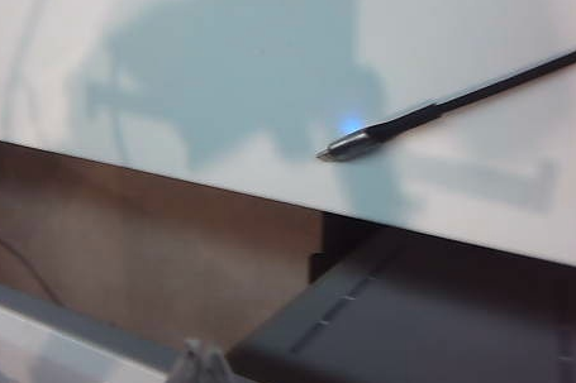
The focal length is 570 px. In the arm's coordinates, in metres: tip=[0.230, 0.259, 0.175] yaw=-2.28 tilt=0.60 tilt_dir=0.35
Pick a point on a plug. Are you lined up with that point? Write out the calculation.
Plug: at (371, 135)
Going straight down, the gripper lands at: (433, 151)
Error right in the picture ≈ -0.022 m
Error up in the picture ≈ 0.005 m
Picture right, in the arm's axes = (cos(yaw), sin(yaw)) = (cos(-2.28), sin(-2.28)) = (-0.651, -0.759)
Picture up, in the arm's axes = (-sin(yaw), cos(yaw)) = (0.759, -0.651)
Move = error right × picture right + error up × picture up = -0.022 × (-0.651, -0.759) + 0.005 × (0.759, -0.651) = (0.018, 0.013) m
Target = tip + move = (0.230, 0.259) + (0.018, 0.013) = (0.248, 0.272) m
Length of the move = √(0.018² + 0.013²) = 0.022 m
Lined up (within 0.02 m)? 0.022 ≥ 0.02, so no
